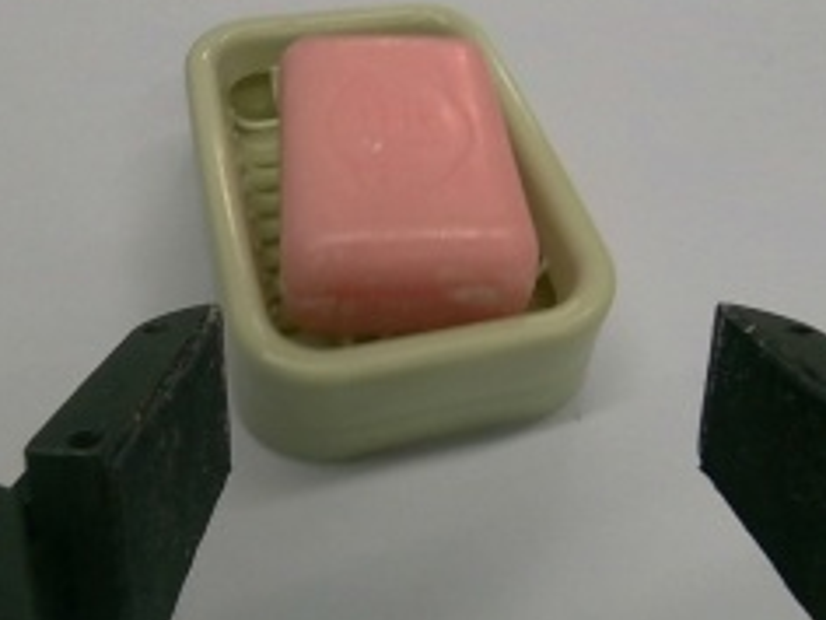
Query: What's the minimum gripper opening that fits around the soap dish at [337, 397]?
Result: 8.4 centimeters
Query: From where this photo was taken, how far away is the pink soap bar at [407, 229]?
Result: 15.7 centimeters
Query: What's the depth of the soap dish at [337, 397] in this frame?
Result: 15.5 centimeters
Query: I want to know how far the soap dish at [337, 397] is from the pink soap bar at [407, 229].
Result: 3.7 centimeters
